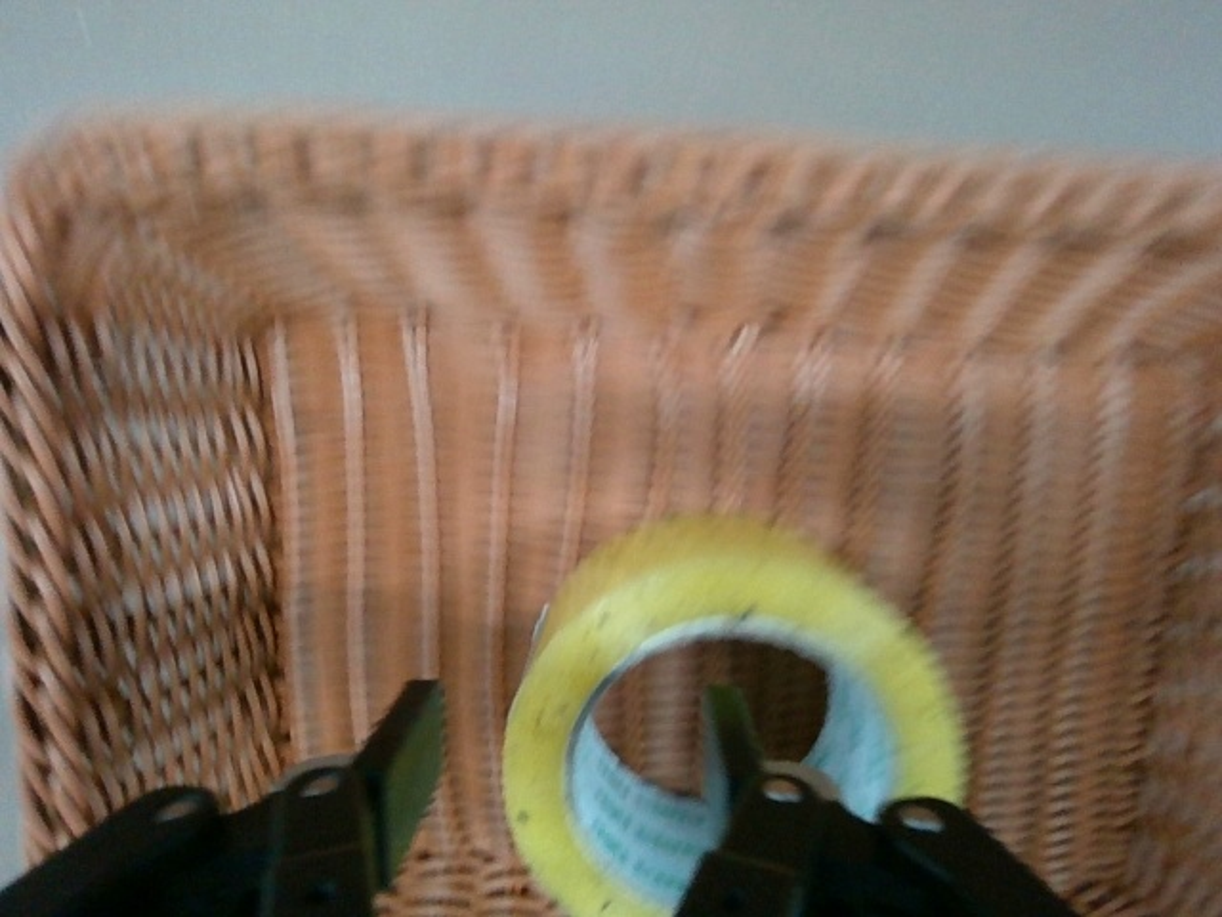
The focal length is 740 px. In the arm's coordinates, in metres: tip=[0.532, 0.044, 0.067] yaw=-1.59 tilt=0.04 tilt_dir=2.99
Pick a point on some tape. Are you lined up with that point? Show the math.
Tape: pixel (613, 845)
Spot straight below the gripper: (573, 721)
Offset right in the image: about 0.009 m
Offset up in the image: about -0.041 m
Image right, in the arm's axes = (cos(yaw), sin(yaw)) = (cos(-1.59), sin(-1.59)) = (-0.019, -1.000)
Image up, in the arm's axes = (-sin(yaw), cos(yaw)) = (1.000, -0.019)
Move = offset right * image right + offset up * image up = 0.009 * (-0.019, -1.000) + (-0.041) * (1.000, -0.019) = (-0.041, -0.008) m
Target = tip + move = (0.532, 0.044) + (-0.041, -0.008) = (0.491, 0.036) m
Distance to move = sqrt((-0.041)^2 + (-0.008)^2) = 0.042 m
Lined up (within 0.02 m)? 0.042 >= 0.02, so no
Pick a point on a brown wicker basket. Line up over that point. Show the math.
Brown wicker basket: pixel (346, 377)
Spot straight below the gripper: (573, 721)
Offset right in the image: about -0.067 m
Offset up in the image: about 0.083 m
Image right, in the arm's axes = (cos(yaw), sin(yaw)) = (cos(-1.59), sin(-1.59)) = (-0.019, -1.000)
Image up, in the arm's axes = (-sin(yaw), cos(yaw)) = (1.000, -0.019)
Move = offset right * image right + offset up * image up = -0.067 * (-0.019, -1.000) + 0.083 * (1.000, -0.019) = (0.084, 0.065) m
Target = tip + move = (0.532, 0.044) + (0.084, 0.065) = (0.616, 0.109) m
Distance to move = sqrt(0.084^2 + 0.065^2) = 0.106 m
Already lined up (within 0.02 m)? 0.106 >= 0.02, so no
